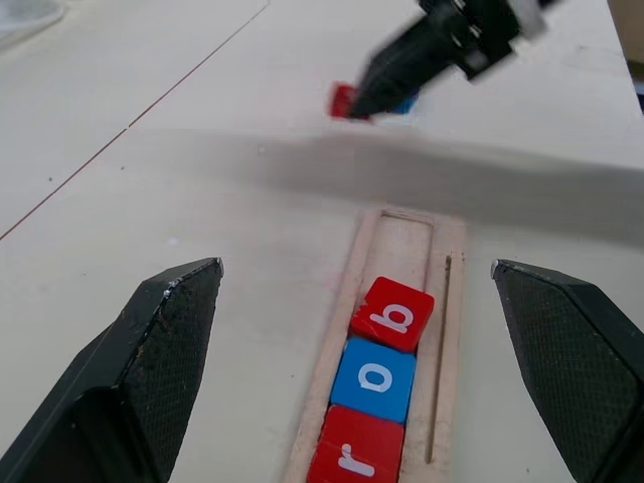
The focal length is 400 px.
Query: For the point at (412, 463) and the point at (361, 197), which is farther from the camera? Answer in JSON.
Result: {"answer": "point at (361, 197)"}
